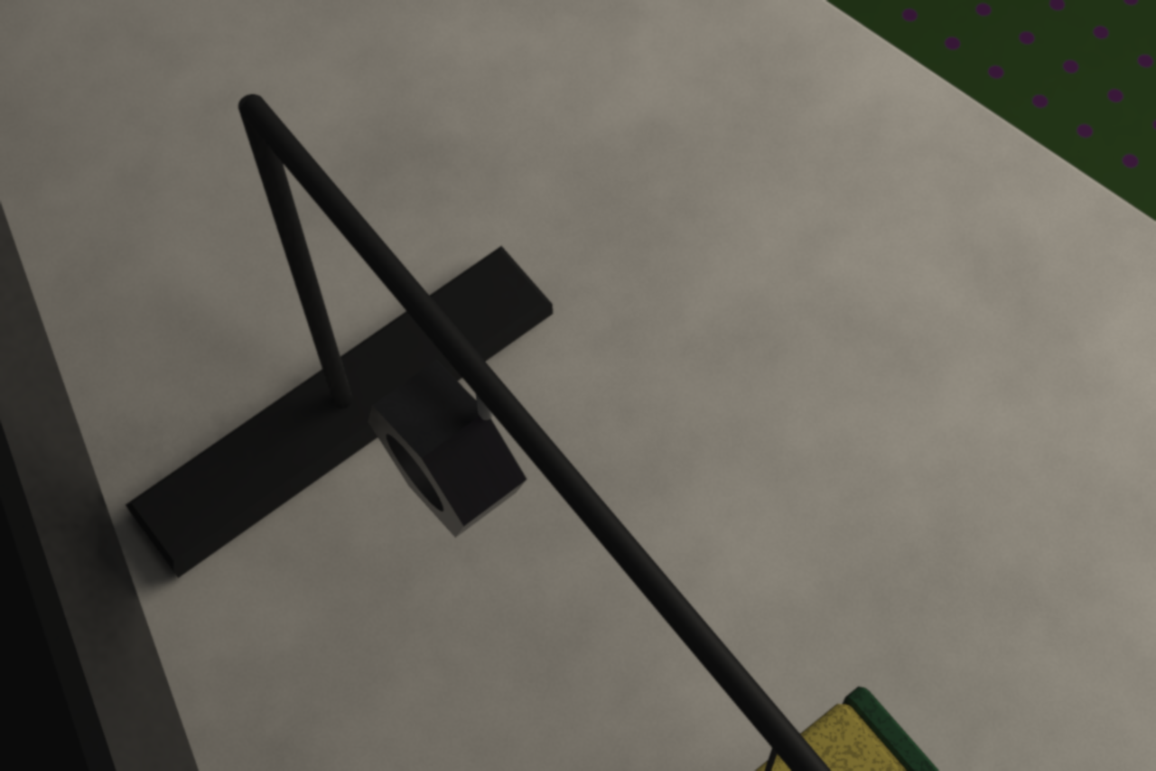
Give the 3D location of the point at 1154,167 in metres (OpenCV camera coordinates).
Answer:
(0.510, -0.193, 1.699)

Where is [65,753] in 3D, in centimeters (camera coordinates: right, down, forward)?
(-16.6, 11.9, 62.3)

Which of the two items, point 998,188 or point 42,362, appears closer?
point 42,362

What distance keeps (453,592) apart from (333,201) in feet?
0.676

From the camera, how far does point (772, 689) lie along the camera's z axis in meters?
0.632

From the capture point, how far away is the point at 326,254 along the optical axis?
700 millimetres

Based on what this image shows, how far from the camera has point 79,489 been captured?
0.602 meters

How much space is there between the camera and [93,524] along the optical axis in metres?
0.601

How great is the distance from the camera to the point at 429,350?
0.671 metres

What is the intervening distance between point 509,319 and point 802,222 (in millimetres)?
116

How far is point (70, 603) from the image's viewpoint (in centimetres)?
48.5

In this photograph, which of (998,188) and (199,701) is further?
(998,188)

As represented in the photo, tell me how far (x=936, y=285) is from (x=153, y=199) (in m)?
0.289

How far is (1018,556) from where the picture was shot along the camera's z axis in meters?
0.649

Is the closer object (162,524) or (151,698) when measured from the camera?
(151,698)

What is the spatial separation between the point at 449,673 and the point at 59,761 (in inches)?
5.07

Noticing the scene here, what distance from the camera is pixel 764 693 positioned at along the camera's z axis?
16.75 inches
